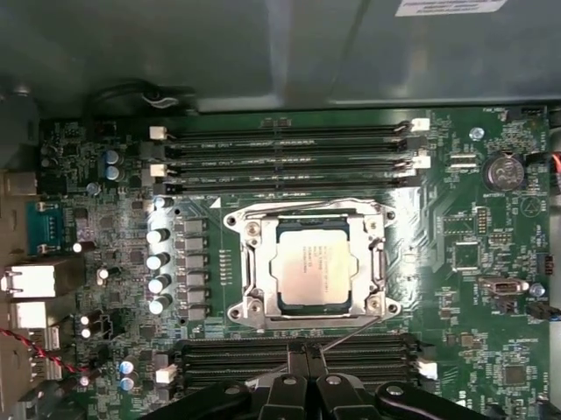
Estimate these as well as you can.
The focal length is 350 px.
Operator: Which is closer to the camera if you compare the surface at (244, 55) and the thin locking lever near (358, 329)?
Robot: surface at (244, 55)
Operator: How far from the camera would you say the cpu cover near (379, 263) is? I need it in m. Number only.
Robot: 0.201
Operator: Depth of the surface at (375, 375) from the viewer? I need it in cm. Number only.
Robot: 20.4
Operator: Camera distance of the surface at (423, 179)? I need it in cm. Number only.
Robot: 20.5
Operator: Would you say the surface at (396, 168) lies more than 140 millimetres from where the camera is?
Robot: yes
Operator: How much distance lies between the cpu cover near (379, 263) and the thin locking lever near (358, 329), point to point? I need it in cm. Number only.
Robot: 4.2
